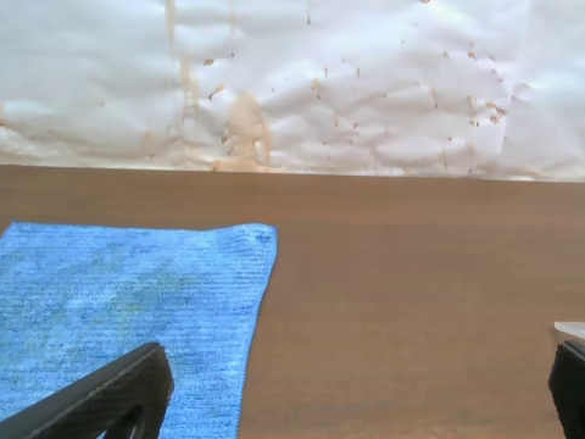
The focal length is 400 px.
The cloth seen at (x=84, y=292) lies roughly 0.365 m from the fingertips.
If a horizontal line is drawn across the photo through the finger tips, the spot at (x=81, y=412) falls below it.
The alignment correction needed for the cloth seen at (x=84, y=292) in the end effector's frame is 0.261 m left and 0.147 m down.
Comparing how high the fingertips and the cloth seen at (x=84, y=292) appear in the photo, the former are lower.
